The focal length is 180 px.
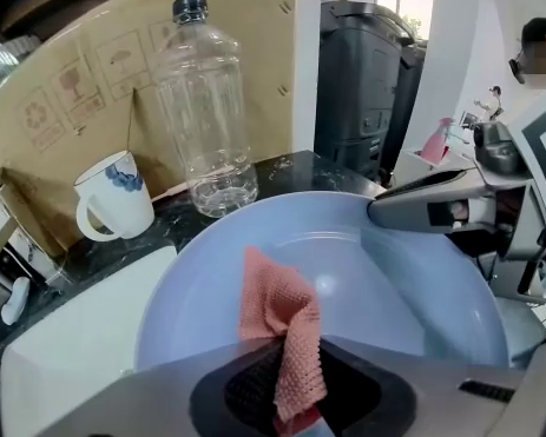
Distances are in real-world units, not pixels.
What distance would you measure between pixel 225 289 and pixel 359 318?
11.8cm

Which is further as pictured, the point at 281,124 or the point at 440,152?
the point at 440,152

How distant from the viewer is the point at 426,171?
19.52 inches

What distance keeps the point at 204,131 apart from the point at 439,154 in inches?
31.52

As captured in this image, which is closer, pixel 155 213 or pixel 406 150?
pixel 155 213

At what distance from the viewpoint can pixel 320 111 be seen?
0.71 metres

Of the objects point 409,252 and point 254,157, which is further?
point 254,157

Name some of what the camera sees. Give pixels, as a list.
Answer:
- pink cloth (285, 331)

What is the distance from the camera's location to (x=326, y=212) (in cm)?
17.6

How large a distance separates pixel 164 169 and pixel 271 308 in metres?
0.26

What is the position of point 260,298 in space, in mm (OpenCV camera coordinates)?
(-9, 51, 106)

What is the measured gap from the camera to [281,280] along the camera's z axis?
10.8cm

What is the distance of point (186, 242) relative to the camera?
192mm

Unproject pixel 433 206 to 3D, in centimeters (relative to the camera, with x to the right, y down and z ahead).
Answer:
(11.5, -1.3, 10.1)

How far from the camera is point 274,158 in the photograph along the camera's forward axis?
1.136 feet

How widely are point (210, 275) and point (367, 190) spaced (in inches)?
9.38

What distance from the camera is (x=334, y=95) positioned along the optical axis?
2.141 ft

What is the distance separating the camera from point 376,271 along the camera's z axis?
0.14m
